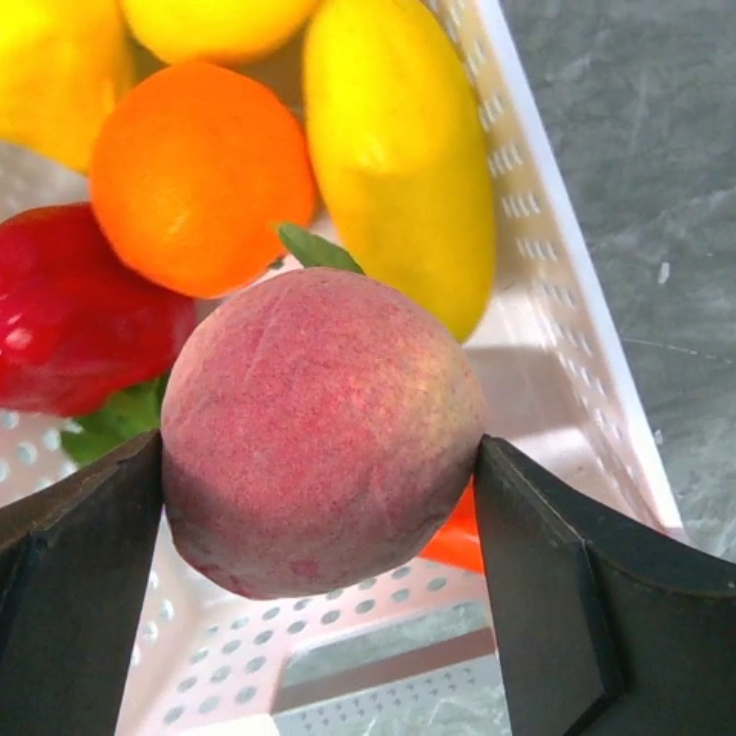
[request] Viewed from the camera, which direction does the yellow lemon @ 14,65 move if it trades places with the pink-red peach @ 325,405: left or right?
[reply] right
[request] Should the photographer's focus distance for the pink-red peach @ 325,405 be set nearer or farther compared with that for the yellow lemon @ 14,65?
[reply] nearer
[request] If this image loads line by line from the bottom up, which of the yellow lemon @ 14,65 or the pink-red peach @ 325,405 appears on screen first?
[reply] the pink-red peach
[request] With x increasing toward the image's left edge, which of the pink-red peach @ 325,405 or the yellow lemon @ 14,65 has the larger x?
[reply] the yellow lemon
